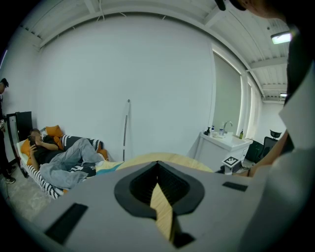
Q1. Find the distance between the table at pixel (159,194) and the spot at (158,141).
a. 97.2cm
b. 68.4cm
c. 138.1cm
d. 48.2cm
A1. b

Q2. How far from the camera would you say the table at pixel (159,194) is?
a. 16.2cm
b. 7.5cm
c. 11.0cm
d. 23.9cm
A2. d

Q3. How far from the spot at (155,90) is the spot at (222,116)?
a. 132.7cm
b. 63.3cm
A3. a

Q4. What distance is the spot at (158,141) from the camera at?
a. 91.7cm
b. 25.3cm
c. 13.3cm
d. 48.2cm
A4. a

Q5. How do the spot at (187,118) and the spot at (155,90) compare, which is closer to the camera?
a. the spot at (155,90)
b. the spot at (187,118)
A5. a

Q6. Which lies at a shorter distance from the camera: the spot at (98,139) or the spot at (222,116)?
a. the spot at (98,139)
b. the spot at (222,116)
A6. a

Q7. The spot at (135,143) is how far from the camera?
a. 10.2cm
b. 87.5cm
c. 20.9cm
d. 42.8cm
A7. b

